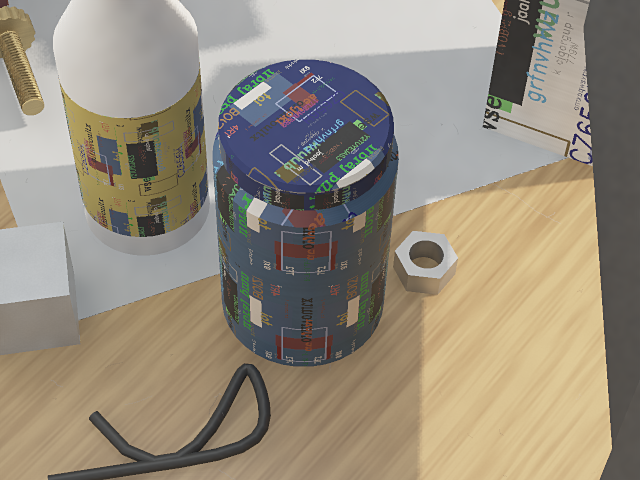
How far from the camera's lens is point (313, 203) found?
0.53 m

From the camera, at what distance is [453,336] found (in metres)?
0.64

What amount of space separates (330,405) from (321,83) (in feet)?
0.49

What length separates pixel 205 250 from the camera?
66.2 centimetres

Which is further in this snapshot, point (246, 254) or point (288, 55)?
point (288, 55)

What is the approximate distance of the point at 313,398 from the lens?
0.62m

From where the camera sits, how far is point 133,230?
0.64m

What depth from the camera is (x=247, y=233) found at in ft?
1.80

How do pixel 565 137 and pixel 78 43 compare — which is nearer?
pixel 78 43

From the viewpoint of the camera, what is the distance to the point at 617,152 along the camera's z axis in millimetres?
524

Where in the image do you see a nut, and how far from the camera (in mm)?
[427, 249], 657 mm

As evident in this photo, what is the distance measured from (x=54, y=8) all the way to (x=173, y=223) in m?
0.18

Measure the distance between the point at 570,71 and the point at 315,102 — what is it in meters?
0.16

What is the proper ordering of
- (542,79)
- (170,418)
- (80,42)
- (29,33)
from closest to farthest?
(80,42) < (170,418) < (542,79) < (29,33)

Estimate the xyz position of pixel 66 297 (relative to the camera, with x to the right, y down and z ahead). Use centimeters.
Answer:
(-10.9, 2.5, 59.8)

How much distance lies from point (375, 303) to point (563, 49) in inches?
5.94

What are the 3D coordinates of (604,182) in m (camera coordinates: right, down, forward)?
(0.112, -0.023, 0.547)

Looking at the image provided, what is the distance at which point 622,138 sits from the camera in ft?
1.69
